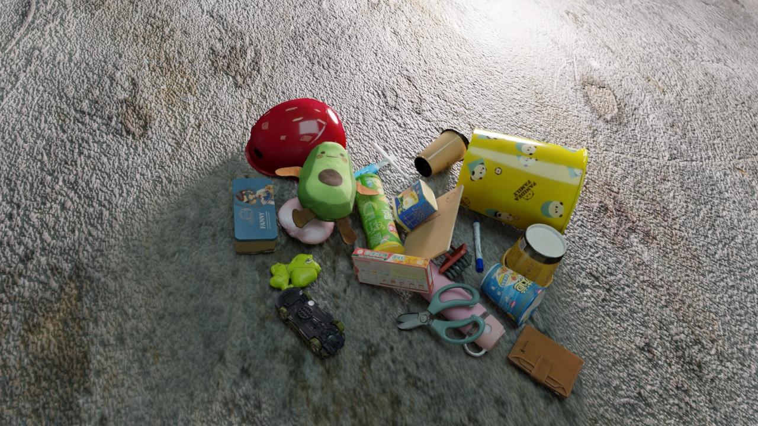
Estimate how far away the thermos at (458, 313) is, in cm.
108.1
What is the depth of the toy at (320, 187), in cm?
114.3
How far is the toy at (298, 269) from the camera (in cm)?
107.6
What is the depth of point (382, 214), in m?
1.158
